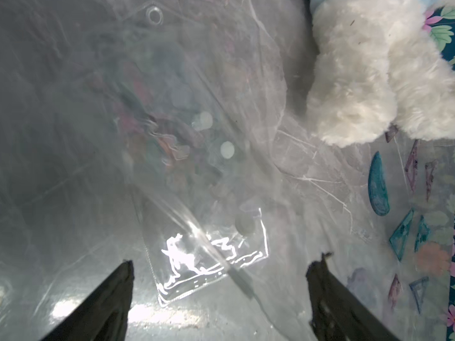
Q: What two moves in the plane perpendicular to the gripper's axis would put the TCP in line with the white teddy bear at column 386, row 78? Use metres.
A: right by 0.135 metres, then up by 0.059 metres
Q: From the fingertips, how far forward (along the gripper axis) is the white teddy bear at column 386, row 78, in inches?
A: 4.8 inches
